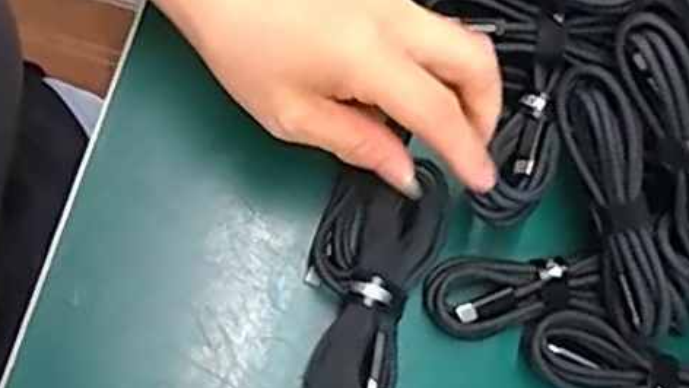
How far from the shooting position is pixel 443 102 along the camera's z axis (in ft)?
1.057

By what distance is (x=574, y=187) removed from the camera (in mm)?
399

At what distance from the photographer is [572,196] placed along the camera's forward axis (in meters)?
0.401

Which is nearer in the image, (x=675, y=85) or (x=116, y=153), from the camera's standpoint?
(x=675, y=85)

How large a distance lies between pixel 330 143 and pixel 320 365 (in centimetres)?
9.1

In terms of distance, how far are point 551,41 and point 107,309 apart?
22.1 cm

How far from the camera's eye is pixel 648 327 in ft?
1.203

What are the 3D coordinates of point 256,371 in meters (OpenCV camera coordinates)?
(-0.038, 0.077, 0.373)

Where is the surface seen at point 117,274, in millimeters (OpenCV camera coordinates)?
(-99, 35, 371)

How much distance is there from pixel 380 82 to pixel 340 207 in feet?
0.294

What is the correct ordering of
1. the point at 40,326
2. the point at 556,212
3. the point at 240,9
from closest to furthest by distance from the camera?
the point at 240,9
the point at 40,326
the point at 556,212

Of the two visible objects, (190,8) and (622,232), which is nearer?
(190,8)

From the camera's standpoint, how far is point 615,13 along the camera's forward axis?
0.355m

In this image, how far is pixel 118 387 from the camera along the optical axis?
362 millimetres

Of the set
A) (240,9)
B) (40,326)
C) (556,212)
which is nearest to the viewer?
(240,9)

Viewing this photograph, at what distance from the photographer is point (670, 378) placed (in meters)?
0.375

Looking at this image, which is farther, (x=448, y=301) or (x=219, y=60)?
(x=448, y=301)

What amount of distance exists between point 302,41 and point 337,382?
0.136 meters

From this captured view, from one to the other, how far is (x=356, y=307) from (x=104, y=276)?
11.1 cm

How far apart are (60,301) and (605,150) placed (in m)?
0.235

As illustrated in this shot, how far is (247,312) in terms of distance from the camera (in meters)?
0.378

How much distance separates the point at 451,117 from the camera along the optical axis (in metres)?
0.325

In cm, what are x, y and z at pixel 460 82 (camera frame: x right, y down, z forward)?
(4.3, -4.2, 33.0)
